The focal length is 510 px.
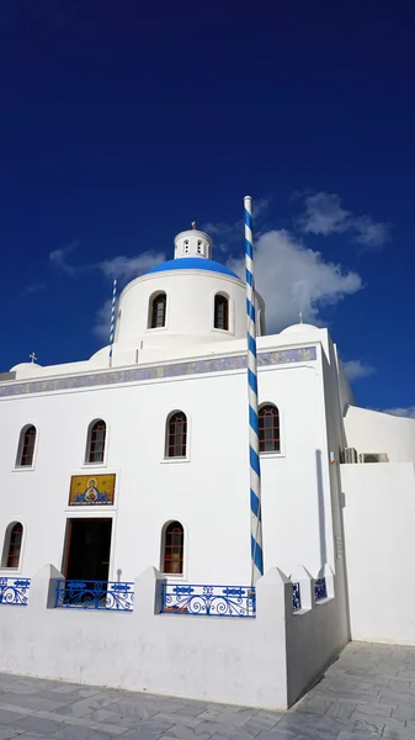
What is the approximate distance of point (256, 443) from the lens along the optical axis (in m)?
7.93

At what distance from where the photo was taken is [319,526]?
9.97m

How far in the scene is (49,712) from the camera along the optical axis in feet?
18.5

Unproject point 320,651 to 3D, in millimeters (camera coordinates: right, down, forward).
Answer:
(1691, 4199, 7625)

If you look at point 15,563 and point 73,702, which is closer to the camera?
point 73,702

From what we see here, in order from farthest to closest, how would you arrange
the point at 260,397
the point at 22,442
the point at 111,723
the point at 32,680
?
the point at 22,442 → the point at 260,397 → the point at 32,680 → the point at 111,723

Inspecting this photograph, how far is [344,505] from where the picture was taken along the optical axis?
10844 millimetres

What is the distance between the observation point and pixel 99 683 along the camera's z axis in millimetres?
6805

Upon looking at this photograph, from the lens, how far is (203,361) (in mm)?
12047

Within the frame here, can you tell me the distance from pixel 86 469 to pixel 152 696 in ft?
21.5

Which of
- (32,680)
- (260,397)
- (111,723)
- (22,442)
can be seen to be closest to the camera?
(111,723)

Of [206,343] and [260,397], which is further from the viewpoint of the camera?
[206,343]

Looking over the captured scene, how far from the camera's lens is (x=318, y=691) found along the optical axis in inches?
260

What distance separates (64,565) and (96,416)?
139 inches

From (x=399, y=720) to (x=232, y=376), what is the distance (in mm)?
7304

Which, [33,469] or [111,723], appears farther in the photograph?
[33,469]

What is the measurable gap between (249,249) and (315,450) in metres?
4.31

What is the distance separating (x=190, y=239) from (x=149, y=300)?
13.0 ft

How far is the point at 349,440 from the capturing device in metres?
13.9

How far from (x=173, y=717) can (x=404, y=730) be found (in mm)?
2408

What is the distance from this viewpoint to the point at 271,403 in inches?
443

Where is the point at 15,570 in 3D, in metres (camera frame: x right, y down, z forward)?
(-4.56, 4.75, 12.13)

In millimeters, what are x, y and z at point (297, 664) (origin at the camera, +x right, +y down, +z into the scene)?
(1121, 3662, 6371)
